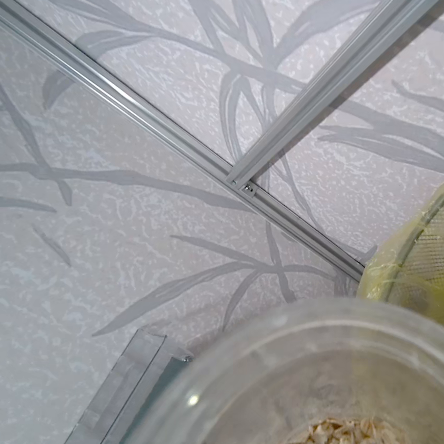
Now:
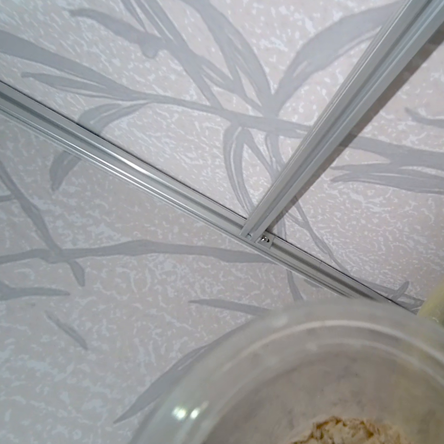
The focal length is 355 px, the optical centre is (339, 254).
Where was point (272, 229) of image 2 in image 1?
[256, 179]
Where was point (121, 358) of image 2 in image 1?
[102, 278]
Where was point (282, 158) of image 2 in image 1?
[275, 111]
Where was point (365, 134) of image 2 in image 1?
[354, 99]
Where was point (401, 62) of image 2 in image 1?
[392, 37]
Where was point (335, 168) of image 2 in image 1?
[323, 127]
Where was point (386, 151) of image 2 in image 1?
[371, 118]
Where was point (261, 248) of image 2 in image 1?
[244, 196]
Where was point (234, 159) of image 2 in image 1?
[229, 105]
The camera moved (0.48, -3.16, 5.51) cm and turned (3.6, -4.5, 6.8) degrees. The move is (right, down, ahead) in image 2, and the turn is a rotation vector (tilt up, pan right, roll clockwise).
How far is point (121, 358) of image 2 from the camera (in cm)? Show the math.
Same point in image 1: (102, 278)
Lens distortion: small, but non-square pixels can throw off triangulation
Estimated depth ≈ 53.2 cm
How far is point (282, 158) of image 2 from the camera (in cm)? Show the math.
Same point in image 1: (275, 111)
Lens distortion: small, but non-square pixels can throw off triangulation
Estimated depth ≈ 49.4 cm
